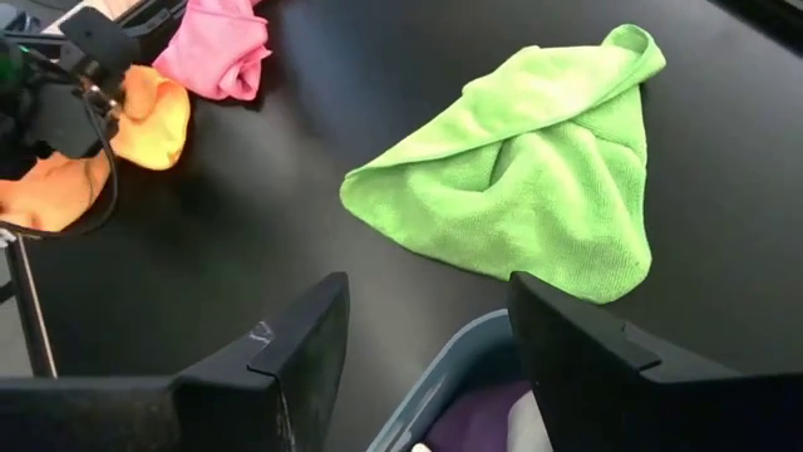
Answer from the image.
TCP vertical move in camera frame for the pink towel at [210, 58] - Up
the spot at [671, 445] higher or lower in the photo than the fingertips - Lower
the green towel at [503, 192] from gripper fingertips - 21.4 centimeters
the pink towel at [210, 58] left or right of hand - Left
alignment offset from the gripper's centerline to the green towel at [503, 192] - Right by 6.6 centimeters, down by 2.8 centimeters
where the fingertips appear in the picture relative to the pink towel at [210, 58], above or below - Below
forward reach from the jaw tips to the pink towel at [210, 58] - 37.9 centimeters
